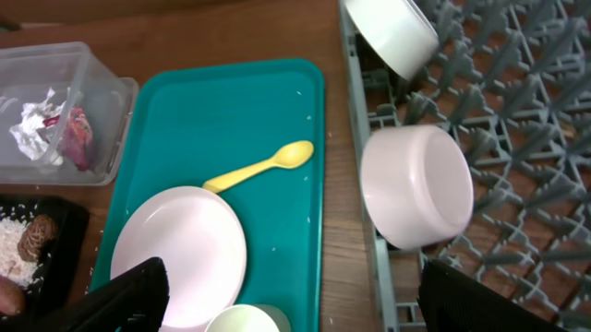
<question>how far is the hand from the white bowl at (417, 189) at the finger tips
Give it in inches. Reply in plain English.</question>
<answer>Straight-line range from the fingertips to the white bowl at (417, 189): 6.7 in.</answer>
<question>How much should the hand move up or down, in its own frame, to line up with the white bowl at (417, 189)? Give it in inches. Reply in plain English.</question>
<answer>The up/down offset of the white bowl at (417, 189) from the tool axis, in the gripper frame, is 1.7 in down.</answer>
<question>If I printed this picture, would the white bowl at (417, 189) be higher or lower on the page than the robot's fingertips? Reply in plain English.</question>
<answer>The white bowl at (417, 189) is higher in the picture.</answer>
